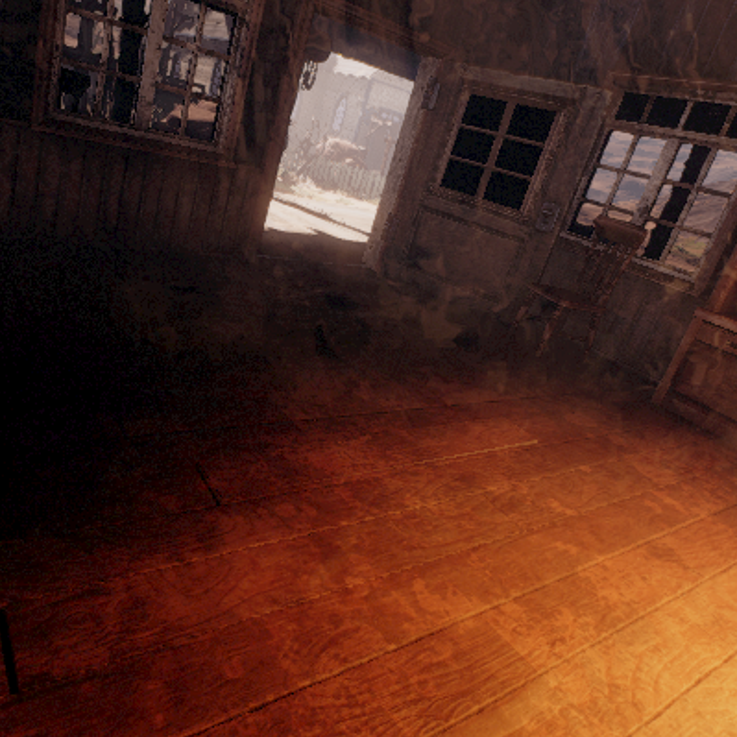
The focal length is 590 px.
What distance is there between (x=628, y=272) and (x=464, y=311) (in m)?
1.48

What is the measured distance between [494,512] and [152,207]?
3.55 metres

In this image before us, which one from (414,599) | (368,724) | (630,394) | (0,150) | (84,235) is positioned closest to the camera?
(368,724)

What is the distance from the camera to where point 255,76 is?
4651 mm

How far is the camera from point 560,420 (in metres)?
3.96

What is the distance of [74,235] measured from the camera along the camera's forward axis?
430cm

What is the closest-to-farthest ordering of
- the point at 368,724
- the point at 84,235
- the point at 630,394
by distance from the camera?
the point at 368,724, the point at 84,235, the point at 630,394

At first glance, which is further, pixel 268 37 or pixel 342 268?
pixel 342 268

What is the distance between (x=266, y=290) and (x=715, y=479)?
3.25 metres

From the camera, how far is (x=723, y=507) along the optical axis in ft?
11.4

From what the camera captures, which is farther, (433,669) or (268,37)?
(268,37)

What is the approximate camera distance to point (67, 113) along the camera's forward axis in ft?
12.8

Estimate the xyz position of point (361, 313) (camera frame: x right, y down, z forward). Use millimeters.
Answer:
(-81, -468, 4860)

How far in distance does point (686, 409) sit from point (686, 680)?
3049 mm

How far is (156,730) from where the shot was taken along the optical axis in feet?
4.48

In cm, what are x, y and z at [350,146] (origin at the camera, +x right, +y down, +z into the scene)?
(-81, -899, 2333)

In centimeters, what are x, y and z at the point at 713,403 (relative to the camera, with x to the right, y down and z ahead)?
(247, 23, 462)

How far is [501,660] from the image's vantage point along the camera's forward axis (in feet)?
6.32

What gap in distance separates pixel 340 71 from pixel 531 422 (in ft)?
107

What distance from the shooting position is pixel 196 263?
4.81 metres

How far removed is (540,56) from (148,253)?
4523 mm

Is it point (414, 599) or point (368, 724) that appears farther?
point (414, 599)

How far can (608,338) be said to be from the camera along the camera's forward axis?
5774 mm
